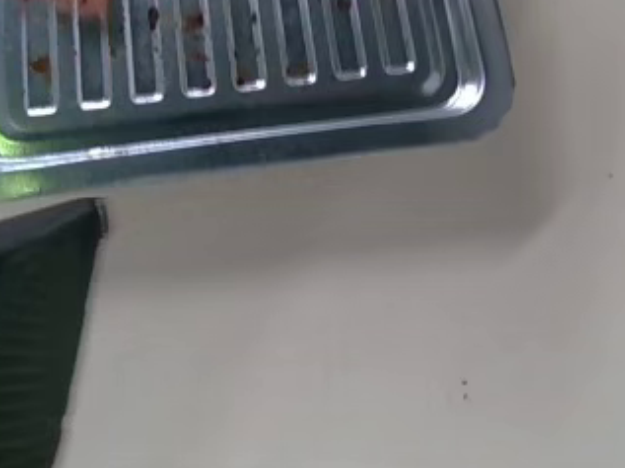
* **d(the tray at pixel (243,58), the spot at (480,370)):** 96 millimetres
* **the spot at (36,20) depth value:** 198 millimetres
* **the spot at (322,12) depth from viewpoint:** 201 millimetres
* **distance from the spot at (349,352) to the spot at (322,12):** 87 millimetres
* **Distance (the spot at (36,20), the spot at (541,172)):** 136 millimetres
* **the tray at pixel (243,58) distance to camera:** 197 millimetres
